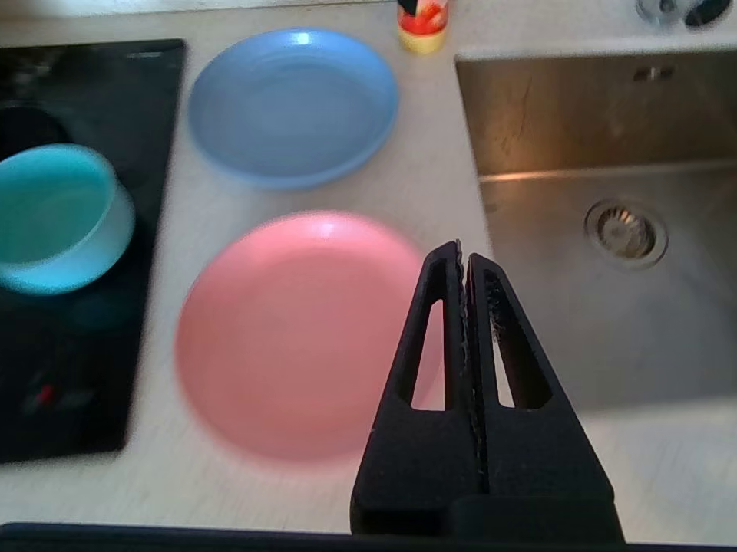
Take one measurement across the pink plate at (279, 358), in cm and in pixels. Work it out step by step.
Actual size ≈ 19.6 cm
Endpoints: (247, 458), (327, 211)
Size in pixels = √((327 - 247)² + (458 - 211)²) = 260 px
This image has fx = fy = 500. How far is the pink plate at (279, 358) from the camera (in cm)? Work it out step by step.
Distance = focal length · actual size / size in pixels = 500 · 19.6 / 260 = 37.7 cm
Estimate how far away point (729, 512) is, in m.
0.338
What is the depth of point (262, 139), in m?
0.476
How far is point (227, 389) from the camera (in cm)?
36.2
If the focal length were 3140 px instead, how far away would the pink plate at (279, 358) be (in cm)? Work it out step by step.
Distance = focal length · actual size / size in pixels = 3140 · 19.6 / 260 = 236.7 cm
